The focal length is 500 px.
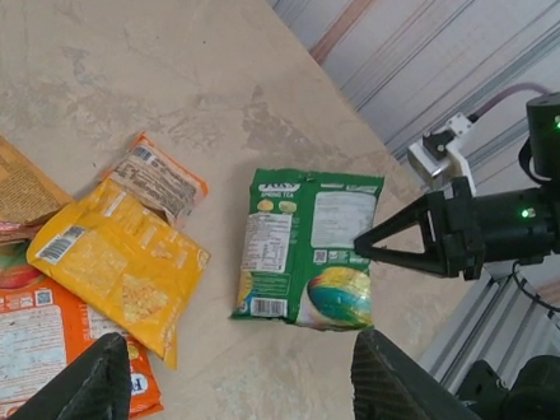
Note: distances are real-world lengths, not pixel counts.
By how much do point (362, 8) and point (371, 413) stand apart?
2.560 feet

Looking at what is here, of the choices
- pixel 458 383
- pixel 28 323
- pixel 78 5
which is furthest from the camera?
pixel 458 383

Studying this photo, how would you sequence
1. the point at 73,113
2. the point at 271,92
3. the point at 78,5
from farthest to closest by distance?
the point at 271,92 > the point at 78,5 > the point at 73,113

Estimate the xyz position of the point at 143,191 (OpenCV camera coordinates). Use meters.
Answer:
(-0.133, -0.018, 0.472)

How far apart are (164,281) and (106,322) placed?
0.063 metres

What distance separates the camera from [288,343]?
508mm

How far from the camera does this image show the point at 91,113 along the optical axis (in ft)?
1.657

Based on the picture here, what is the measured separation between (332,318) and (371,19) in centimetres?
52.0

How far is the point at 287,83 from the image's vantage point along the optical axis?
717mm

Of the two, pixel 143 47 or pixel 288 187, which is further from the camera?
pixel 143 47

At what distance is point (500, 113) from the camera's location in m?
0.724

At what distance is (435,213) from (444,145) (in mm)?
73

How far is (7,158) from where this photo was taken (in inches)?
15.38

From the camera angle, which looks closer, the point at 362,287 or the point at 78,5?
the point at 362,287

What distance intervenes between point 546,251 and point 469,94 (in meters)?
0.383

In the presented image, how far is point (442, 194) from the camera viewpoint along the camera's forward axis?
1.351 feet

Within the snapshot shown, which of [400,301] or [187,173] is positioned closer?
[187,173]

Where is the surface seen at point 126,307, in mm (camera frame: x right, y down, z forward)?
(-121, 77, 385)

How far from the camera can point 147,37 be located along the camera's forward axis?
0.606 meters

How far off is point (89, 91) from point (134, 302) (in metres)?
0.255

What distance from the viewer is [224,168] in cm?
57.2

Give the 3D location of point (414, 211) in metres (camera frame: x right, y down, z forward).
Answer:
(0.112, 0.001, 0.430)

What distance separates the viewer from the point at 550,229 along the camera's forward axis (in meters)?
0.408
